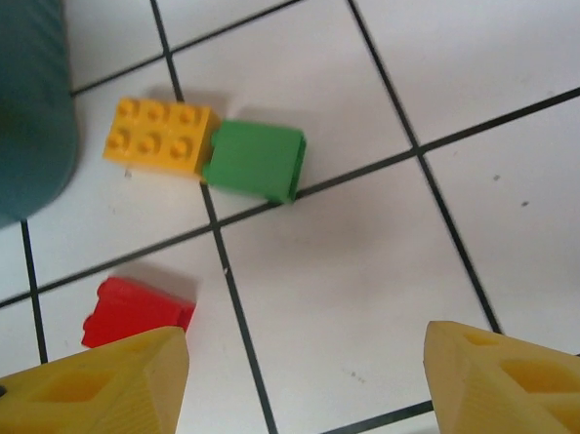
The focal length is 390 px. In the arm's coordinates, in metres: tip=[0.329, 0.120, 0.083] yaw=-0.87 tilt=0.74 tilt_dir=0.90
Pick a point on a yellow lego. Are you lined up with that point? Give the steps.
Yellow lego: at (160, 136)
Where the gripper would land if lowered vertically: (335, 328)
Offset right in the image ≈ -0.072 m
Offset up in the image ≈ 0.085 m
Image right, in the arm's axes = (cos(yaw), sin(yaw)) = (cos(-0.87), sin(-0.87)) = (0.645, -0.764)
Image up, in the arm's axes = (-sin(yaw), cos(yaw)) = (0.764, 0.645)
Move = offset right × image right + offset up × image up = -0.072 × (0.645, -0.764) + 0.085 × (0.764, 0.645) = (0.019, 0.110) m
Target = tip + move = (0.329, 0.120) + (0.019, 0.110) = (0.348, 0.230) m
Distance to move = √(0.019² + 0.110²) = 0.112 m
Lined up (within 0.02 m)? 0.112 ≥ 0.02, so no
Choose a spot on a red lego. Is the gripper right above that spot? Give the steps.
Red lego: at (132, 307)
Where the gripper would land if lowered vertically: (335, 328)
Offset right in the image ≈ -0.085 m
Offset up in the image ≈ 0.009 m
Image right, in the arm's axes = (cos(yaw), sin(yaw)) = (cos(-0.87), sin(-0.87)) = (0.645, -0.764)
Image up, in the arm's axes = (-sin(yaw), cos(yaw)) = (0.764, 0.645)
Move = offset right × image right + offset up × image up = -0.085 × (0.645, -0.764) + 0.009 × (0.764, 0.645) = (-0.048, 0.071) m
Target = tip + move = (0.329, 0.120) + (-0.048, 0.071) = (0.281, 0.191) m
Distance to move = √((-0.048)² + 0.071²) = 0.086 m
Lined up (within 0.02 m)? 0.086 ≥ 0.02, so no
